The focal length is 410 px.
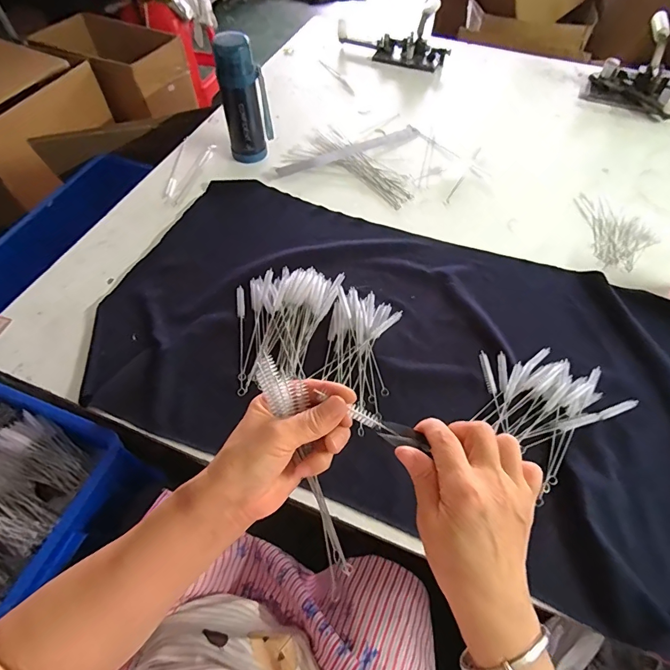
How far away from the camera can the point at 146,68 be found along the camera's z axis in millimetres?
1442

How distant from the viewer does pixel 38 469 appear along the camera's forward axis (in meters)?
0.68

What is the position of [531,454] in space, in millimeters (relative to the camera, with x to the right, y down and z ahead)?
(239, 145, 494)

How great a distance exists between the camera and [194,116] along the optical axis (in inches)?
42.20

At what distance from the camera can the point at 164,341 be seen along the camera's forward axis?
56.2 cm

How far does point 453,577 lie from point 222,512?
15.8cm

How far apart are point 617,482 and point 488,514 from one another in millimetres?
315

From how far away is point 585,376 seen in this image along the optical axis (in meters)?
0.54

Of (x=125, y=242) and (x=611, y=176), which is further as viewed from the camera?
(x=611, y=176)

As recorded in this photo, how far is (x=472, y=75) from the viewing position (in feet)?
3.15

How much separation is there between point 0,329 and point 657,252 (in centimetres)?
100.2

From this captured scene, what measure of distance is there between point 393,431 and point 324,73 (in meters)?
0.94

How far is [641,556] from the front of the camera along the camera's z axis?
427 mm

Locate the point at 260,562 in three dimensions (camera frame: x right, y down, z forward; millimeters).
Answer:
(-108, 329, 586)

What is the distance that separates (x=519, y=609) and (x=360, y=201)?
633 mm

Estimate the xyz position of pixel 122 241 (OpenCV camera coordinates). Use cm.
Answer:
(-35.0, -15.5, 67.9)

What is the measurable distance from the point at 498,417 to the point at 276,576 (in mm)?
364

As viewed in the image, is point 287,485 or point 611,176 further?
point 611,176

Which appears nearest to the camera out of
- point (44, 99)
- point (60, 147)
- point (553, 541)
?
point (553, 541)

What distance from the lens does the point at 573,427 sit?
1.662 ft

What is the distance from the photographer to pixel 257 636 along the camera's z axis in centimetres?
47.7

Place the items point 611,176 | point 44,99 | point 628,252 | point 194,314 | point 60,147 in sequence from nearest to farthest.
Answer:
1. point 194,314
2. point 628,252
3. point 611,176
4. point 60,147
5. point 44,99

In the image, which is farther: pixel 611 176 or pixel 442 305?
pixel 611 176
